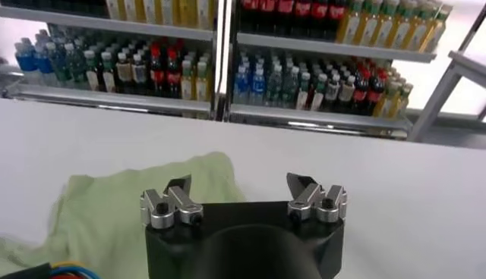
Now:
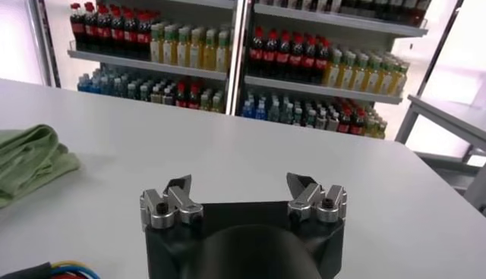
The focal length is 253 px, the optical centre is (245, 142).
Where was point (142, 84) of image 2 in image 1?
[104, 50]
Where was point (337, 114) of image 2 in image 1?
[353, 79]
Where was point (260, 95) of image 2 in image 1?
[256, 56]
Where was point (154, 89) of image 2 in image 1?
[120, 56]
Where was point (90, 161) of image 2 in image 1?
out of view
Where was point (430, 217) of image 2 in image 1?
out of view
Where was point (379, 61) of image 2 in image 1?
[412, 6]
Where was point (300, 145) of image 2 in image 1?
[359, 187]
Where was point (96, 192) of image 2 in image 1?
out of view
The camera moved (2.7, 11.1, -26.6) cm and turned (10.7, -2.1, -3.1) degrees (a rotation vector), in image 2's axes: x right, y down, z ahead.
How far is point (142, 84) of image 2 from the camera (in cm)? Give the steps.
In image 1: (104, 50)
Lens distortion: small
Without the rotation = (104, 50) rotated by (-10.7, 2.1, 3.1) degrees = (126, 95)
Shift in x = 126 - 142 = -16 px
Pixels from centre = 126 - 245 = -119 px
Depth = (focal length × move right - pixels from centre × move ahead) / shift = (253 × 2.7 - (-119) × (-26.6)) / (-16) = (683.1 - 3165.4) / (-16) = -2482.3 / (-16) = 155.1 cm
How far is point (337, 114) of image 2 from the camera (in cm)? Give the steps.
In image 1: (353, 79)
Lens distortion: small
Without the rotation = (353, 79) rotated by (-10.7, 2.1, 3.1) degrees = (363, 133)
Shift in x = 363 - 337 = 26 px
Pixels from centre = 363 - 245 = 118 px
Depth = (focal length × move right - pixels from centre × move ahead) / shift = (253 × 2.7 - 118 × (-26.6)) / 26 = (683.1 - (-3138.8)) / 26 = 3821.9 / 26 = 147.0 cm
